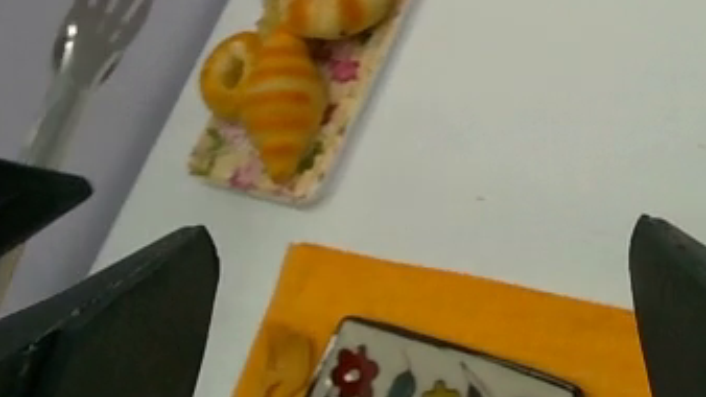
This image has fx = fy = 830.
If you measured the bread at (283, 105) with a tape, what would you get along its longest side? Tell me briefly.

I'd say 11.8 centimetres.

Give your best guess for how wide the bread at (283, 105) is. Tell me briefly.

Looks like 7.3 centimetres.

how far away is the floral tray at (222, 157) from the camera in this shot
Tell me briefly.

The camera is 83.2 centimetres from the floral tray at (222, 157).

